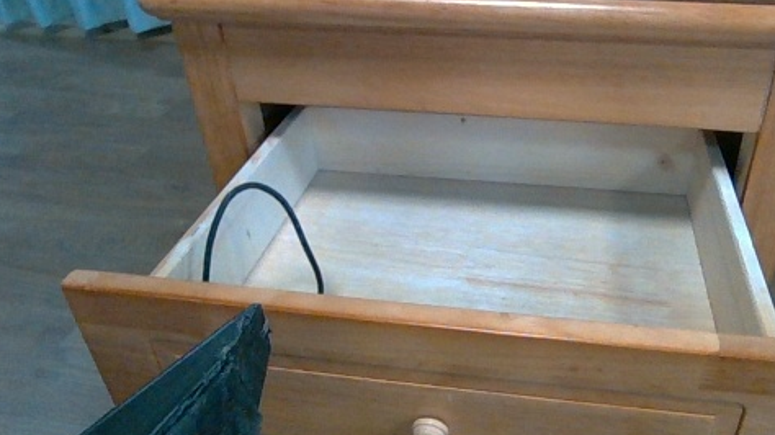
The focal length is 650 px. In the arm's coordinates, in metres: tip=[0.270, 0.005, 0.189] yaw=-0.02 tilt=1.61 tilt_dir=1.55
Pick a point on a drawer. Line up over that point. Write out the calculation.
Drawer: at (545, 288)
Spot straight below the gripper: below the picture
Offset right in the picture ≈ 0.037 m
Offset up in the picture ≈ 0.297 m
Picture right, in the arm's axes = (cos(yaw), sin(yaw)) = (cos(-0.02), sin(-0.02)) = (1.000, -0.020)
Picture up, in the arm's axes = (-sin(yaw), cos(yaw)) = (0.020, 1.000)
Move = offset right * picture right + offset up * picture up = 0.037 * (1.000, -0.020) + 0.297 * (0.020, 1.000) = (0.043, 0.296) m
Target = tip + move = (0.270, 0.005) + (0.043, 0.296) = (0.313, 0.301) m
Distance to move = sqrt(0.043^2 + 0.296^2) = 0.299 m
Lined up before the move (within 0.02 m)? 0.299 >= 0.02, so no
